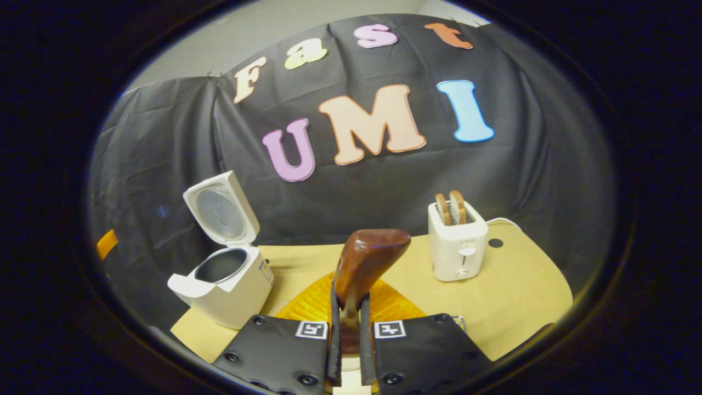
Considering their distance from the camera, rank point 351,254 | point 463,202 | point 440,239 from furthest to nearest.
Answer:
point 463,202
point 440,239
point 351,254

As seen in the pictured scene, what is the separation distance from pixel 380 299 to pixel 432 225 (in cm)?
40.5

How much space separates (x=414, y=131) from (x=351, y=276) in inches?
27.82

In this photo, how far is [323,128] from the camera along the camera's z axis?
714 mm

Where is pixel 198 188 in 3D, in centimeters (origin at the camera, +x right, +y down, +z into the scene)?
(-45.6, -4.4, 38.3)

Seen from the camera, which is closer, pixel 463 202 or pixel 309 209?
pixel 463 202

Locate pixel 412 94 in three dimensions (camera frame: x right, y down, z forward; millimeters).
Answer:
(255, -499, 574)

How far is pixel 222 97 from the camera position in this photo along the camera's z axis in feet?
2.22

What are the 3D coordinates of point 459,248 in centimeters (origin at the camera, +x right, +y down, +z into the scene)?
(25.5, 12.6, 34.8)

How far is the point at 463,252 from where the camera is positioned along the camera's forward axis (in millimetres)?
338

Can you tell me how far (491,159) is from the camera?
1.807ft

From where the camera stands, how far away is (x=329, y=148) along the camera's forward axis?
74.2cm

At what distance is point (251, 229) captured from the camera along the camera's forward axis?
1.521 feet

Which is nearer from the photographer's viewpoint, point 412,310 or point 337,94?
point 412,310

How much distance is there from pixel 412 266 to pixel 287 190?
69.2cm

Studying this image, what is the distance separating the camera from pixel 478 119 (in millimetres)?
518

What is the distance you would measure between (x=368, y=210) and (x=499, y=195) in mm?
625

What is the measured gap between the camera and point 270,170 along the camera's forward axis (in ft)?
2.74

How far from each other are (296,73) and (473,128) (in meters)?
0.87

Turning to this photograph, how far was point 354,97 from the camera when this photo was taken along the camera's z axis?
2.092 ft

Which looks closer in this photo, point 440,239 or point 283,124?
point 440,239

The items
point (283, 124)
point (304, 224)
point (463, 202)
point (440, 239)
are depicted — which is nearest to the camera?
point (440, 239)

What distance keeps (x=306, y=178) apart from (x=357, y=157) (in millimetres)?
265
